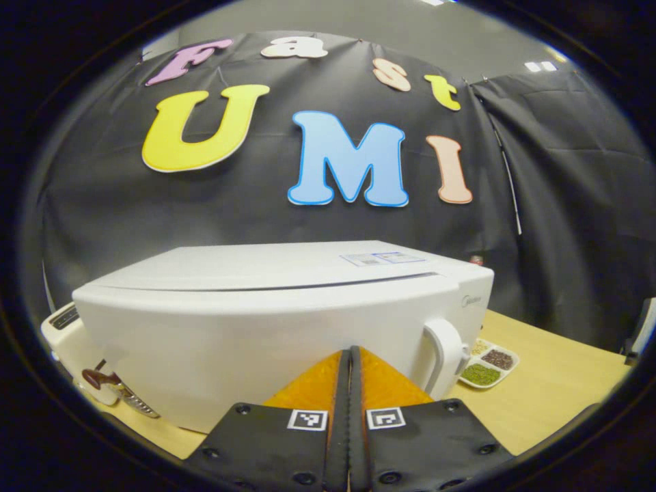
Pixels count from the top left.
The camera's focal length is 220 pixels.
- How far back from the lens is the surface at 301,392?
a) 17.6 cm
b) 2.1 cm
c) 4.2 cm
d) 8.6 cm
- d
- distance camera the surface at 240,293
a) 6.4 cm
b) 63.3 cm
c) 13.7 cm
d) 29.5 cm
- c
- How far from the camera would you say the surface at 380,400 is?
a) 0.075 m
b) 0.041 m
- a
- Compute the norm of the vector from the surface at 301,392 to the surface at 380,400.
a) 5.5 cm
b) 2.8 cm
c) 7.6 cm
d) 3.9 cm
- d
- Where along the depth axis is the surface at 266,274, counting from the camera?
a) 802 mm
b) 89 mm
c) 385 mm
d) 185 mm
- d
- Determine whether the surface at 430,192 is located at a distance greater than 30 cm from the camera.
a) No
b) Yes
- b
